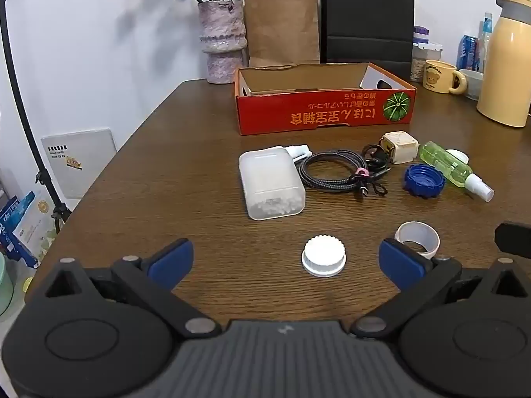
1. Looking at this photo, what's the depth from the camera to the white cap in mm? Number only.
250
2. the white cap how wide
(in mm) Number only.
40
